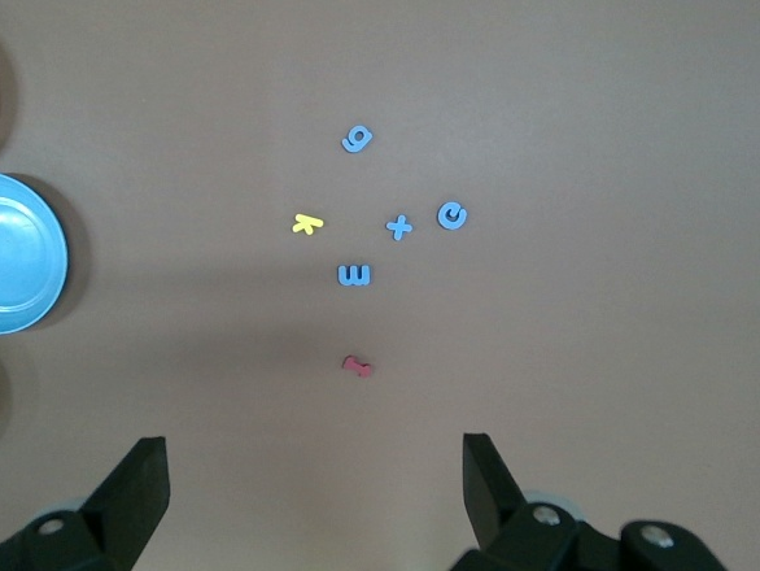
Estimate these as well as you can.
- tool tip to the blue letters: 0.44 m.
